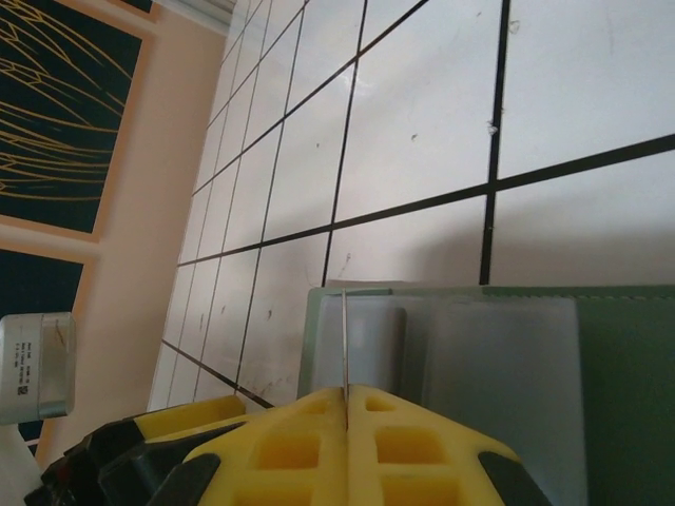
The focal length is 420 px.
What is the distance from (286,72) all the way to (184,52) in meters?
0.414

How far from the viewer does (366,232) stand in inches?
7.42

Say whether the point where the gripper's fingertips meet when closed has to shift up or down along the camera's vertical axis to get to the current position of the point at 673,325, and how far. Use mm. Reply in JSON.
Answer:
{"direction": "up", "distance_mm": 21}

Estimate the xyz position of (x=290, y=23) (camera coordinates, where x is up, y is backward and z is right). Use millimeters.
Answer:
(204, -361, -41)

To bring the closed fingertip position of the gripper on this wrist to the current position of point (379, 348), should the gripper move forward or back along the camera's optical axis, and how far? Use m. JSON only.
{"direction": "forward", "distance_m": 0.057}

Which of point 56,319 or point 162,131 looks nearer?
point 56,319

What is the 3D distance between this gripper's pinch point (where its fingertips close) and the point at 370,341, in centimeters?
6.3

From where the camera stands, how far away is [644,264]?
0.300ft

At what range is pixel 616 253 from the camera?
0.097 m

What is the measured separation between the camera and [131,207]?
1.982ft

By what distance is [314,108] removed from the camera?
27.1cm

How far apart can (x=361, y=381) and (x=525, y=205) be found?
0.272 ft

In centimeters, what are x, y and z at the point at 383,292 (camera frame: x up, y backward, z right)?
(-1.4, -16.4, 1.8)

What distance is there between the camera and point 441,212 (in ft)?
0.493

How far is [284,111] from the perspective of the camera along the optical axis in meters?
0.323

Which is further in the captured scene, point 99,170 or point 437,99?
point 99,170

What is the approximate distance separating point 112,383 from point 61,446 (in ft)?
0.309

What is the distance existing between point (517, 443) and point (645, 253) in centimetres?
5.3

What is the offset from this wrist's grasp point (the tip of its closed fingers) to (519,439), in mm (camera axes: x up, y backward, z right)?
(-10, -8, 43)

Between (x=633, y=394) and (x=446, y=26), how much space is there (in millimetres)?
150

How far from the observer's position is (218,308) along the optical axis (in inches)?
14.19

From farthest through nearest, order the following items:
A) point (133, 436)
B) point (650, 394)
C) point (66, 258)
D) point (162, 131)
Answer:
1. point (162, 131)
2. point (66, 258)
3. point (133, 436)
4. point (650, 394)

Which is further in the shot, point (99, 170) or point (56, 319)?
point (99, 170)

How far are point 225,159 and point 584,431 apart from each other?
1.426ft

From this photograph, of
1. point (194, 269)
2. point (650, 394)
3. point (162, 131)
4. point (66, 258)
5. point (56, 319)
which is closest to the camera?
point (650, 394)

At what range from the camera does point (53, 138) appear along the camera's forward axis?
1.850 feet

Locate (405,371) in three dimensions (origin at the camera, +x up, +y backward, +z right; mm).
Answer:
(-39, -141, 23)
